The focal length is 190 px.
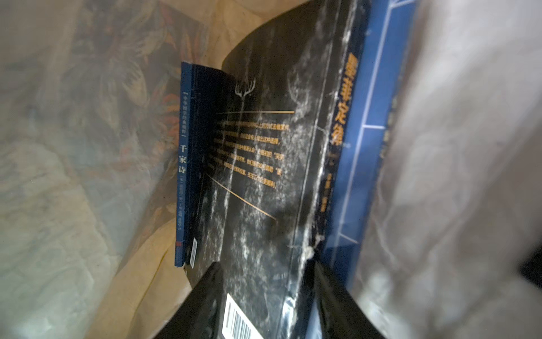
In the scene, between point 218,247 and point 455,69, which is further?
point 218,247

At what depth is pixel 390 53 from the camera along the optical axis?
0.241 feet

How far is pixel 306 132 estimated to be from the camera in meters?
0.087

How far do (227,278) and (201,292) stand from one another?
2.37 inches

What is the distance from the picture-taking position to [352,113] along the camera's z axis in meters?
0.080

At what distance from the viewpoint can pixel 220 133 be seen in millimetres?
158

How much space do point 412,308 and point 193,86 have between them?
0.186m

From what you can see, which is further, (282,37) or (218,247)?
(218,247)

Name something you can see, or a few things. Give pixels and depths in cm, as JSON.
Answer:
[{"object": "thin navy book", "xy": [183, 176], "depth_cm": 17.0}]

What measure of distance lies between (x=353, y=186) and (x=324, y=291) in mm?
42

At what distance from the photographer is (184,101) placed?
154 mm

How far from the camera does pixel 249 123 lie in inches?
4.87

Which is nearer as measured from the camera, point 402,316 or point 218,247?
point 402,316

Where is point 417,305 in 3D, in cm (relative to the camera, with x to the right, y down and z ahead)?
(6.6, 5.8, 8.4)

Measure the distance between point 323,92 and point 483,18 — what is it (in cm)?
6.3

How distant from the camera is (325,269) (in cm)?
8.6

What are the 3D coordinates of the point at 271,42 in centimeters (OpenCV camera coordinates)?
(0.2, -6.9, 11.3)

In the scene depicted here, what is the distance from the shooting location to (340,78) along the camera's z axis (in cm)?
7.6
